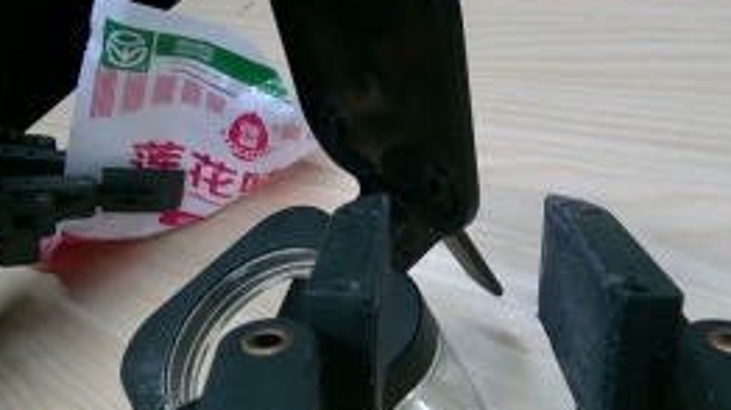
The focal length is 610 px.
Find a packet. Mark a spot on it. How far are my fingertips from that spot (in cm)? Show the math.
Where the fingertips would meet: pixel (462, 241), depth ~ 11.2 cm
Packet: pixel (188, 107), depth ~ 29.2 cm
Forward = object depth - fingertip depth = 29.2 - 11.2 = 18.0 cm
Right of the fingertips ~ -11.8 cm
Down from the fingertips ~ -5.4 cm
Distance = sqrt(forward**2 + right**2 + down**2) = sqrt(18.0**2 + (-11.8)**2 + (-5.4)**2) = 22.2 cm
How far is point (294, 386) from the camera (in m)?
0.063
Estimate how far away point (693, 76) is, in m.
0.287
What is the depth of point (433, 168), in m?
0.140
